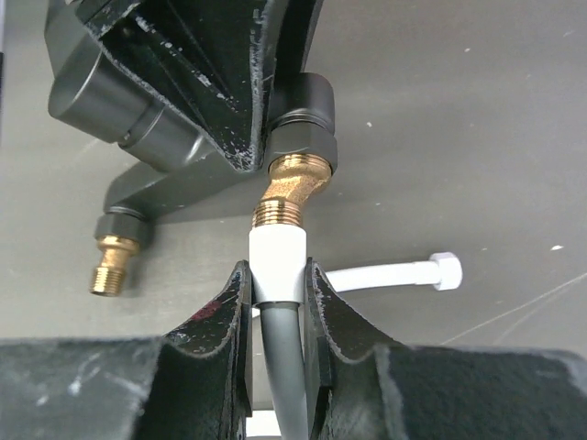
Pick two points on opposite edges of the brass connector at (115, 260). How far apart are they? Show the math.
True size ≈ 3.7 cm
Edges: (111, 296), (119, 237)
Size in the image = √((119 - 111)² + (296 - 237)²) = 60 px
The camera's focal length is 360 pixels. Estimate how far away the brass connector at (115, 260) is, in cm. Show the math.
Distance from the camera = focal length × true size / size in the image = 360 × 3.7 / 60 = 22.2 cm
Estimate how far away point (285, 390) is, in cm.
12.2
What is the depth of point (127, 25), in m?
0.12
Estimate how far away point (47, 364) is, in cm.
3.6
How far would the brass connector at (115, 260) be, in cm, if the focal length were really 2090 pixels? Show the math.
Distance from the camera = focal length × true size / size in the image = 2090 × 3.7 / 60 = 128.9 cm
